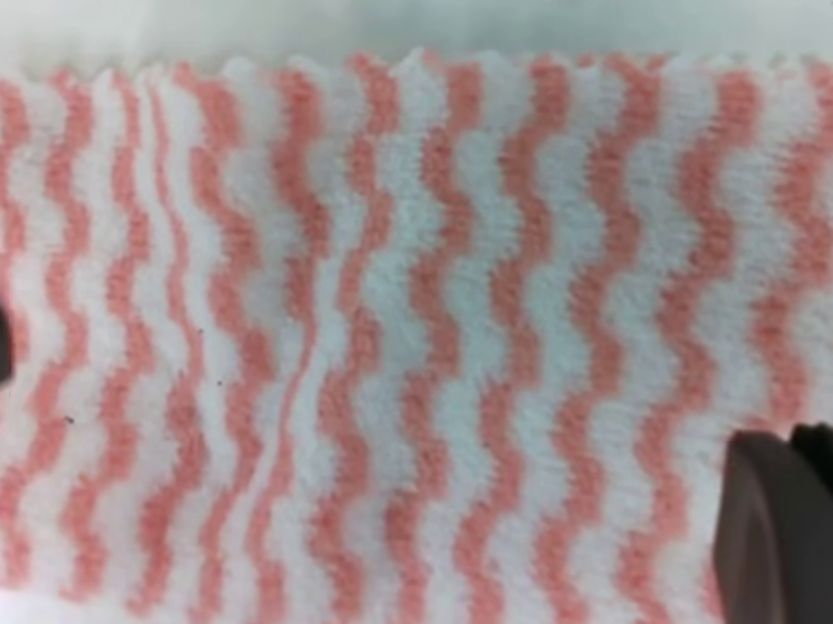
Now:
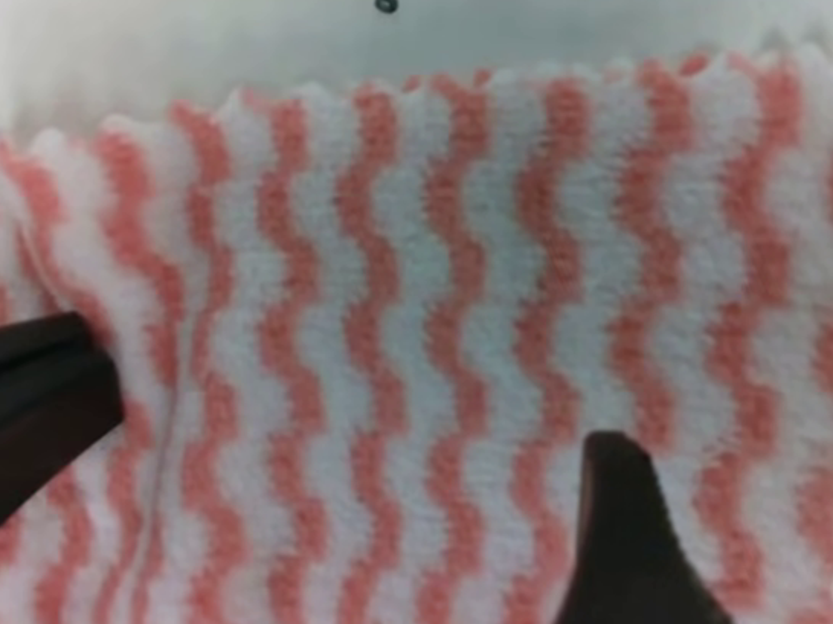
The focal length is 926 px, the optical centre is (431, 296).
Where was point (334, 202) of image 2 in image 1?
[499, 161]
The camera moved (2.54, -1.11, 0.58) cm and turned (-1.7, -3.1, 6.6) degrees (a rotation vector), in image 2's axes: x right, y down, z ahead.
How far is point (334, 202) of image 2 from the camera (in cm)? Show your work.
In image 1: (499, 161)
Lens distortion: small
Corrected for the turn = (499, 161) rotated by (1.7, 3.1, -6.6) degrees = (532, 122)
Shift in x = 532 - 334 = 198 px
Pixels from centre = 532 - 431 = 101 px
Depth = (focal length * move right - pixels from centre * move ahead) / shift = (926 * 2.54 - 101 * 0.58) / 198 = (2352.04 - 58.58) / 198 = 2293.46 / 198 = 11.6 cm
